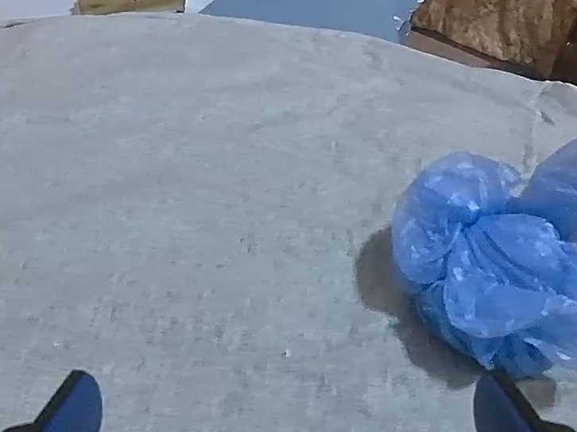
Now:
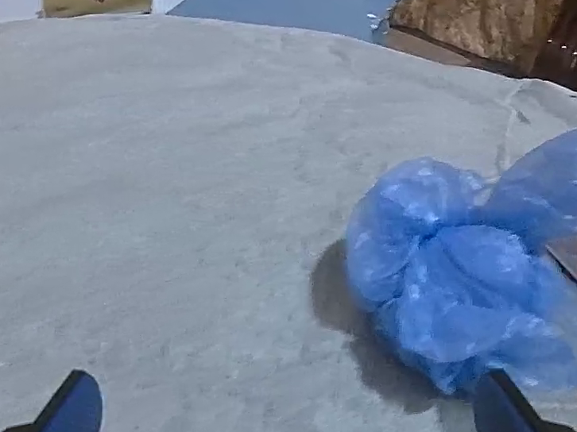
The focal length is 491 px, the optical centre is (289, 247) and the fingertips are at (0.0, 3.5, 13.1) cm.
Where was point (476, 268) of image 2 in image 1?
[515, 253]
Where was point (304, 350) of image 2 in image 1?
[352, 331]
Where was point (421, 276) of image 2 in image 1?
[464, 260]
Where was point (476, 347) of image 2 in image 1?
[515, 324]
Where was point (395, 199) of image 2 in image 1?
[438, 190]
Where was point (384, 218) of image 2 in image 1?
[428, 207]
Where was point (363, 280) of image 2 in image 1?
[410, 264]
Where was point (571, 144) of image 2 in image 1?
out of view
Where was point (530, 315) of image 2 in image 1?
[563, 296]
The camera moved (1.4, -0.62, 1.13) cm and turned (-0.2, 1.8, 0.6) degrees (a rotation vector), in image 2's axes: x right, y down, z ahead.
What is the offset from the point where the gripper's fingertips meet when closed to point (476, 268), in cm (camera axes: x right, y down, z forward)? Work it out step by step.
Match in image 1: (515, 253)
Lens distortion: too large to triangulate
Depth ≈ 15.2 cm
Right of the camera ≈ 6.1 cm
Down from the camera ≈ 0.7 cm
Offset = (right, down, depth) - fingertips = (6.1, 0.7, 15.2) - (0.0, 3.5, 13.1) = (6.1, -2.8, 2.1) cm
Would the fingertips close on that exact spot? no
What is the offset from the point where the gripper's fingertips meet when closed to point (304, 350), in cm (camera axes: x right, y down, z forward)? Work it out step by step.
Match in image 1: (352, 331)
Lens distortion: small
Without the rotation = (352, 331) rotated by (0.2, -1.8, -0.6) degrees = (337, 328)
Parallax in x = 337 - 304 = 33 px
Pixels from centre = 337 - 289 = 48 px
Depth = (focal length * move right - pixels from centre * move ahead) / parallax = (491 * 1.4 - 48 * 1.13) / 33 = (687.4 - 54.24) / 33 = 633.16 / 33 = 19.2 cm
Right of the camera = (x - centre x) * depth / focal length = (304 - 289) * 19.2 / 491 = 0.6 cm
Down from the camera = (y - centre y) * depth / focal length = (350 - 247) * 19.2 / 491 = 4.0 cm
Offset = (right, down, depth) - fingertips = (0.6, 4.0, 19.2) - (0.0, 3.5, 13.1) = (0.6, 0.5, 6.1) cm
Would the fingertips close on that exact spot? no
